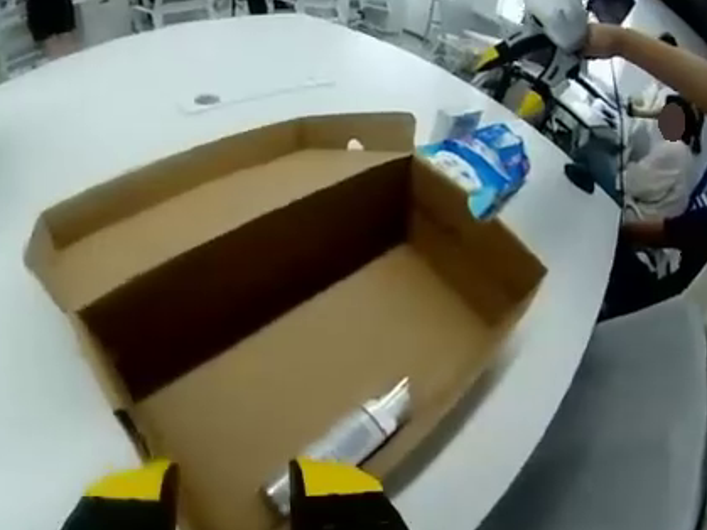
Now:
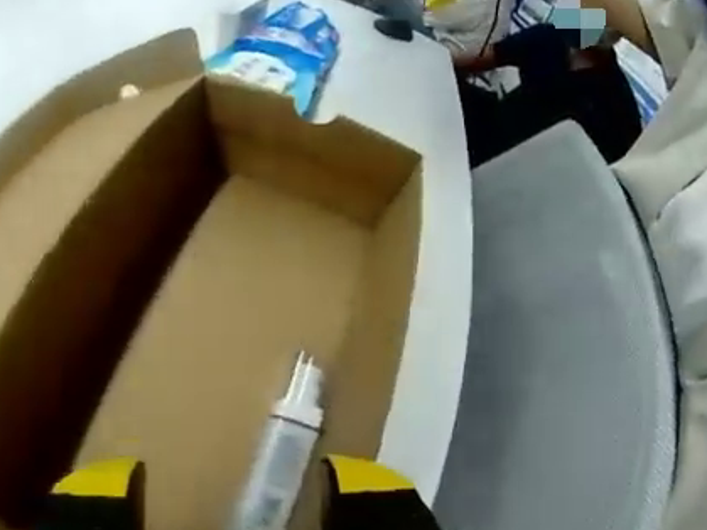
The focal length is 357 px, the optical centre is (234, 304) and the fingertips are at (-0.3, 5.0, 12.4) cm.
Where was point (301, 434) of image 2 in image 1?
[374, 432]
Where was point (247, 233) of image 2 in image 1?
[396, 288]
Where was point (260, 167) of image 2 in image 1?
[431, 246]
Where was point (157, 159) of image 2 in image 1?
[356, 201]
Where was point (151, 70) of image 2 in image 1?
[374, 135]
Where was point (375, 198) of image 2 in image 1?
[504, 299]
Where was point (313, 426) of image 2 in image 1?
[385, 431]
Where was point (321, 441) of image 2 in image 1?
[386, 446]
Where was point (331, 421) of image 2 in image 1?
[398, 436]
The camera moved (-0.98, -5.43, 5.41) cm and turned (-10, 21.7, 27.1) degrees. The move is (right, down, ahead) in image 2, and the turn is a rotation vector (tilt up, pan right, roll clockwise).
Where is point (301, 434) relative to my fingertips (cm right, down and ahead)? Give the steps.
Same point in image 1: (374, 432)
Lens distortion: large, but it has little effect on this depth
Corrected for the turn = (374, 432) rotated by (10, -21.7, -27.1) degrees = (258, 320)
Parallax in y = 320 - 434 = -114 px
Pixels from centre = 320 - 304 = 16 px
Depth = (focal length · move down - pixels from centre · move ahead) / parallax = (357 · (-5.43) - 16 · 5.41) / (-114) = (-1938.51 - 86.56) / (-114) = -2025.07 / (-114) = 17.8 cm
Right of the camera ≈ 3.5 cm
Down from the camera ≈ 6.9 cm
Offset = (right, down, depth) - fingertips = (3.5, 6.9, 17.8) - (-0.3, 5.0, 12.4) = (3.8, 1.9, 5.4) cm
Between the fingers? no
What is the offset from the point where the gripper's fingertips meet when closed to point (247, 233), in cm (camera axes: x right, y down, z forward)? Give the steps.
Same point in image 1: (396, 288)
Lens distortion: too large to triangulate
Depth ≈ 25.4 cm
Right of the camera = (x - centre x) · depth / focal length = (247 - 234) · 25.4 / 357 = 0.9 cm
Down from the camera = (y - centre y) · depth / focal length = (233 - 304) · 25.4 / 357 = -5.1 cm
Offset = (right, down, depth) - fingertips = (0.9, -5.1, 25.4) - (-0.3, 5.0, 12.4) = (1.2, -10.1, 13.0) cm
Between the fingers? no
